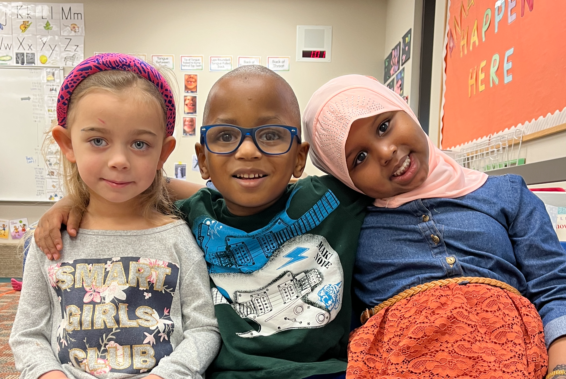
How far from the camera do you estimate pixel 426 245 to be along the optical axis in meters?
0.89

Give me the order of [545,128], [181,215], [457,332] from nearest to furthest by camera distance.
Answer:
[457,332], [181,215], [545,128]

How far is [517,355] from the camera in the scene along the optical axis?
0.71 meters

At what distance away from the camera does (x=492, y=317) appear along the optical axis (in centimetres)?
75

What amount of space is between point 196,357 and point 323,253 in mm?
345

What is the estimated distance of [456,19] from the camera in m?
2.50

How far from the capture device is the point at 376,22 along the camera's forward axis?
379cm

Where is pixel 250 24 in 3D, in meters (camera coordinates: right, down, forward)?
(-0.31, -1.58, 3.80)

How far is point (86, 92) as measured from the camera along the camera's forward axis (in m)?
0.85

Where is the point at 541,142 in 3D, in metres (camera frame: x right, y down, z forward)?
(1.09, -0.20, 1.67)

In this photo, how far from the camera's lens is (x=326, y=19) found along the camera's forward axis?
3793 millimetres

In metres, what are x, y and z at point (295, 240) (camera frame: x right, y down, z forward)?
(0.03, 0.12, 0.91)

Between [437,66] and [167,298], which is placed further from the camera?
[437,66]

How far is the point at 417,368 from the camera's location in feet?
2.36

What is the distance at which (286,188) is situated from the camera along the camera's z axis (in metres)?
1.01

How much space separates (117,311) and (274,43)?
3428mm

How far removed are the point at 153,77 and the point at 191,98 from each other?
305 cm

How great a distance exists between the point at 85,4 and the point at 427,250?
412 cm

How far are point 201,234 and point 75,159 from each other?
33cm

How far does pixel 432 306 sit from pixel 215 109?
632 mm

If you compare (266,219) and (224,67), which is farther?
(224,67)

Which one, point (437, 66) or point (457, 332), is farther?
point (437, 66)

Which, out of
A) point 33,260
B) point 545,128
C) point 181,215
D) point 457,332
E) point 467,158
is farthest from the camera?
point 467,158
